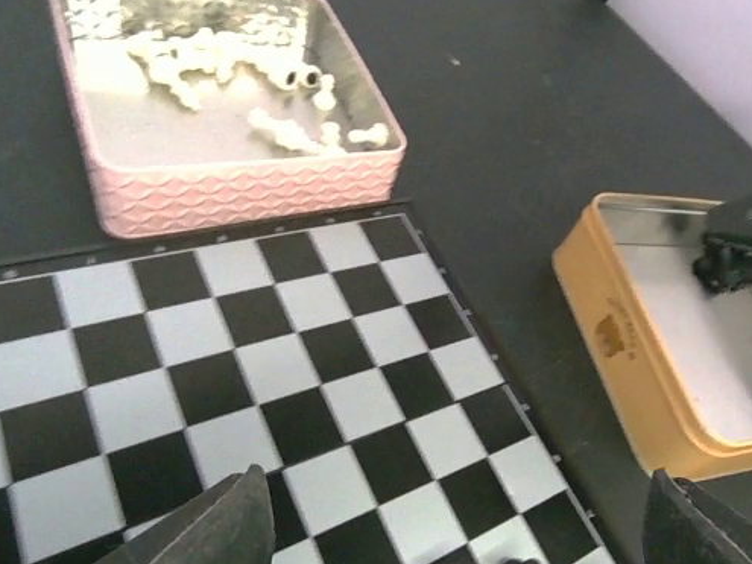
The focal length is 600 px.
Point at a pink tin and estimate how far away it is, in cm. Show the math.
Location: (208, 128)
Endpoints: (72, 109), (363, 65)
Apparent size = sqrt((363 - 72)^2 + (109 - 65)^2) = 294 px
True size ≈ 17.7 cm
Depth = focal length * true size / apparent size = 600 * 17.7 / 294 = 36.1 cm
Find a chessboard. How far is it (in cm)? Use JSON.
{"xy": [313, 351], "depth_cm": 29.9}
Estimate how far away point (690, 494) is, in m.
0.08
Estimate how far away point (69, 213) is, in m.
0.32
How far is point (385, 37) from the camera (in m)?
0.53
